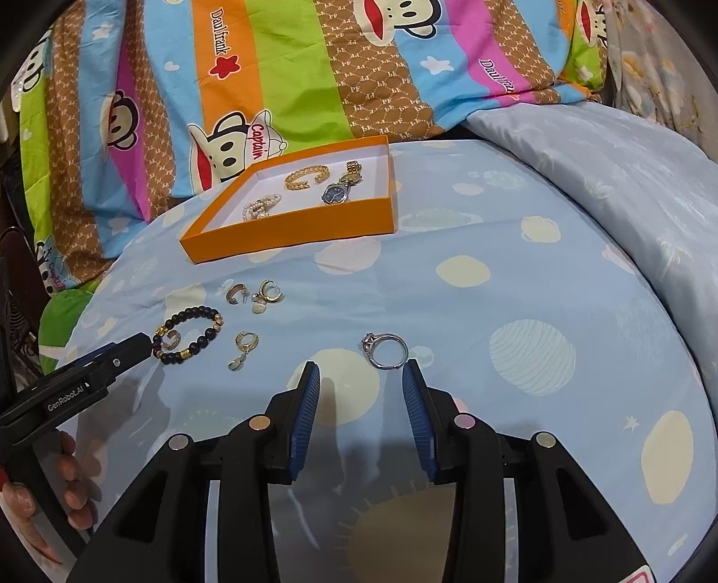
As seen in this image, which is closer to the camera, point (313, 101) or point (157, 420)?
point (157, 420)

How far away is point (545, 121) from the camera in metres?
0.29

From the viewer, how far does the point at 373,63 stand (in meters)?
0.39

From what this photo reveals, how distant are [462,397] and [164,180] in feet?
2.23

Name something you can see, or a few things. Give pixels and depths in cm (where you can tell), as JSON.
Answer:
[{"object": "small stone", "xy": [385, 351], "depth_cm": 14.4}, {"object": "gold chain-link bangle", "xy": [306, 176]}, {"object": "dark blue dial", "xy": [340, 192], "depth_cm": 24.9}]

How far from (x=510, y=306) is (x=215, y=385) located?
181 mm

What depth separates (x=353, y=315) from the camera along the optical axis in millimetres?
165

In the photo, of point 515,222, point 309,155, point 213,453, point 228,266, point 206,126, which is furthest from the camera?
point 206,126

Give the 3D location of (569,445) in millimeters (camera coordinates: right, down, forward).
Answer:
(93, 64, 86)

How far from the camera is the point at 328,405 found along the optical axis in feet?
0.42

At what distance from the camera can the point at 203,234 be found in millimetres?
223

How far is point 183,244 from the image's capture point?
0.761 ft

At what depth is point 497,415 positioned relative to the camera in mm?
107

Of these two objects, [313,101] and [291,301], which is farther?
[313,101]

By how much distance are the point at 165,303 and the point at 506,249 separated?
0.30m

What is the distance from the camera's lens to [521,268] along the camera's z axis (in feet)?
0.53

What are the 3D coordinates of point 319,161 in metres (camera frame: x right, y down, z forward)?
(-0.059, -0.199, 0.359)

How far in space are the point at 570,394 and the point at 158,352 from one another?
27.0cm
